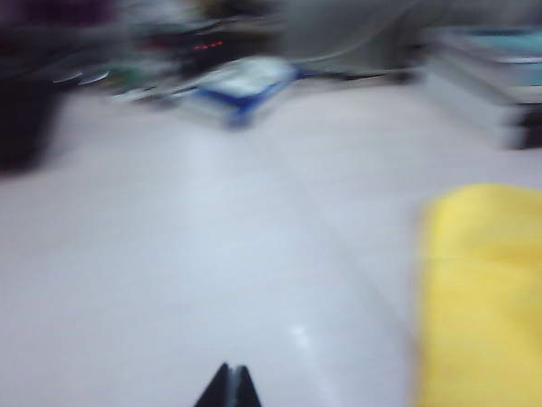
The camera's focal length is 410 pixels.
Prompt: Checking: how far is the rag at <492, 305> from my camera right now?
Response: 30.3 cm

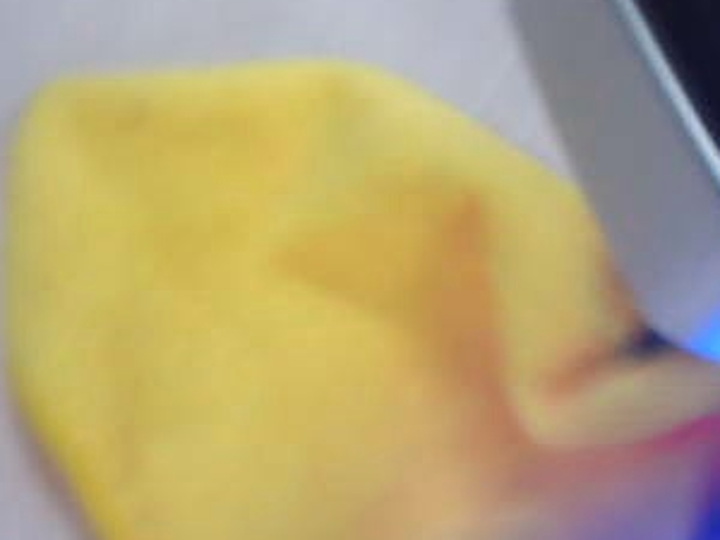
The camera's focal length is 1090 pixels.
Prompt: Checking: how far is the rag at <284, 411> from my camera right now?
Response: 25.1 cm

